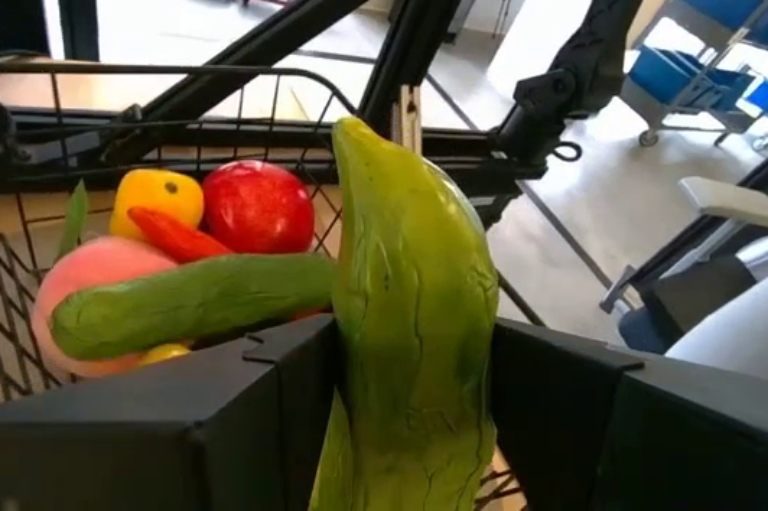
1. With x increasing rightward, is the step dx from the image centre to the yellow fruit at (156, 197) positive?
No
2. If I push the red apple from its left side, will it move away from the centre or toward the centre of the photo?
Toward the centre
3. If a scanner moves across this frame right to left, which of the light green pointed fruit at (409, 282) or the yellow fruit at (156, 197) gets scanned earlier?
The light green pointed fruit
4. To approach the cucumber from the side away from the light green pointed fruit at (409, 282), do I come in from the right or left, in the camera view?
Left
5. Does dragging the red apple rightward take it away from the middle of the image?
No
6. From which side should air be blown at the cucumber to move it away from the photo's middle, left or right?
Right
